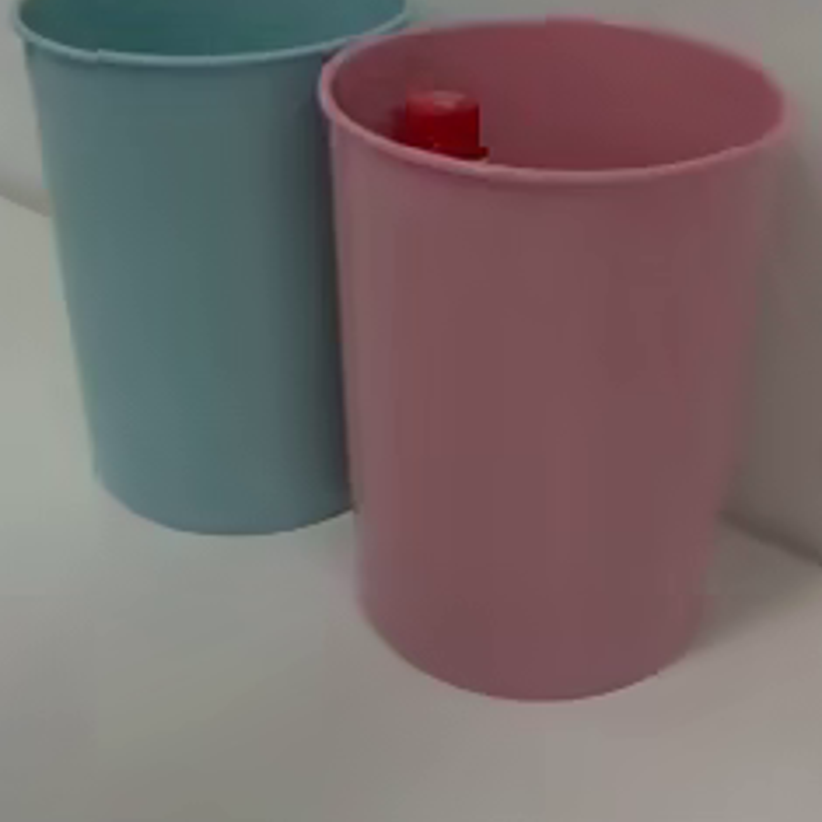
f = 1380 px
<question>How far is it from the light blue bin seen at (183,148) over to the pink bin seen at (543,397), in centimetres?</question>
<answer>approx. 17.2 cm</answer>
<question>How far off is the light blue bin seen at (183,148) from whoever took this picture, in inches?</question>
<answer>approx. 20.4 in</answer>
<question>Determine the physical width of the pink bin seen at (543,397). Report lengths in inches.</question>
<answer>approx. 5.7 in</answer>
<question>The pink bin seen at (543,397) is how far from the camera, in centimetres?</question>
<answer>approx. 46.0 cm</answer>
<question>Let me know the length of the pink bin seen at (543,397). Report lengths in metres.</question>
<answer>approx. 0.265 m</answer>
